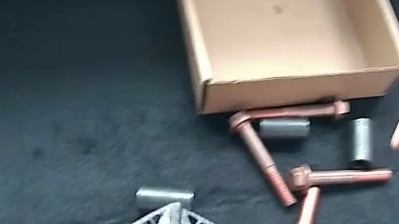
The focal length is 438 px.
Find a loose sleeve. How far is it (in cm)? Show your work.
Pixel: (164, 195)
Opposite edges: (135, 198), (191, 202)
Apparent size = sqrt((191 - 135)^2 + (202 - 198)^2) = 56 px
Real size ≈ 3.4 cm
Depth = focal length * real size / apparent size = 438 * 3.4 / 56 = 26.6 cm
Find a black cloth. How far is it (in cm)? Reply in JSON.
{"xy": [34, 107], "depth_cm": 27.2}
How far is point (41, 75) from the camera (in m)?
0.28
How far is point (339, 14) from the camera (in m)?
0.34
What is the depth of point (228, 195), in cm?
28.6
